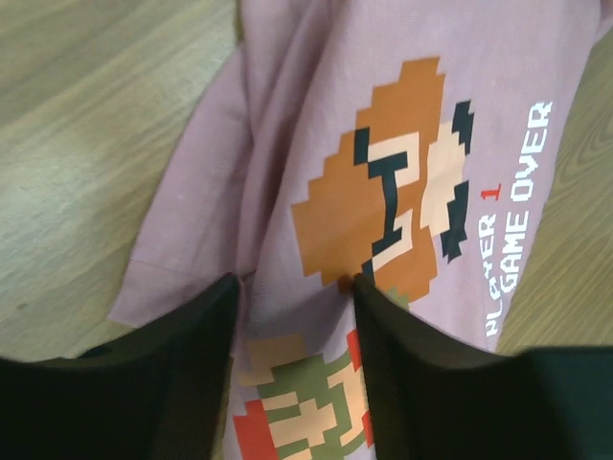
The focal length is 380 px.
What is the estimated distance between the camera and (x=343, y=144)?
130mm

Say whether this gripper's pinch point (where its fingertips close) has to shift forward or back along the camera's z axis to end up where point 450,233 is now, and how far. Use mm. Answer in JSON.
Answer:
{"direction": "forward", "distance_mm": 46}

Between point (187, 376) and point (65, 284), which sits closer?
point (187, 376)

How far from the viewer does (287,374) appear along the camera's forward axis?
14.8cm

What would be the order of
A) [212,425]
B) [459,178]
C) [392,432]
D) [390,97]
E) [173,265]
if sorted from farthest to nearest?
1. [459,178]
2. [173,265]
3. [390,97]
4. [212,425]
5. [392,432]

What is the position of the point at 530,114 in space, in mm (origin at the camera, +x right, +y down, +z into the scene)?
(113, -62, 190)

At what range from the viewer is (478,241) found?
0.215m

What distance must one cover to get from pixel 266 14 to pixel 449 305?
0.167 metres

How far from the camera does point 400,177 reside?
15.5 cm

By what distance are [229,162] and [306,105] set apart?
0.163 feet

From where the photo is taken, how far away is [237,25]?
5.98 inches

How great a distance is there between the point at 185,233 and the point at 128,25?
8.1 cm

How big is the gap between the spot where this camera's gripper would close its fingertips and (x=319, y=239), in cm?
2.3

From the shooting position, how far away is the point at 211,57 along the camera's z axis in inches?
5.92

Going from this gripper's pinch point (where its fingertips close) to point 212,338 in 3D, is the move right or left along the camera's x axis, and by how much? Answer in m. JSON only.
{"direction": "left", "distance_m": 0.021}

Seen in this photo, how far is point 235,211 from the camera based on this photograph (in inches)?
6.52

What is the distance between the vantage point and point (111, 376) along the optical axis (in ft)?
0.178

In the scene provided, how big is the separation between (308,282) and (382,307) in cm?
4.0

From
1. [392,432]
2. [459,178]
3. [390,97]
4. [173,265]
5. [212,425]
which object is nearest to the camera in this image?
[392,432]

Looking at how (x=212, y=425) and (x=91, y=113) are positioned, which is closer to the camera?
(x=212, y=425)

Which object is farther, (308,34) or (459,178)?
(459,178)

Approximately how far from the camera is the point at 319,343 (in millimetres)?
149

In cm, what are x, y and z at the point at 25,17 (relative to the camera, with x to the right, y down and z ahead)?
(-9.5, -7.3, 12.5)

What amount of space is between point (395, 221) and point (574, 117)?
0.583 ft

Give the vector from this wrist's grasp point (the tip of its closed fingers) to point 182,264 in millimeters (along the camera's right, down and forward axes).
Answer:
(-48, -6, 11)

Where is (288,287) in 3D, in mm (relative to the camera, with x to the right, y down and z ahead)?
(-7, 19, 136)

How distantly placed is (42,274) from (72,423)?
0.113m
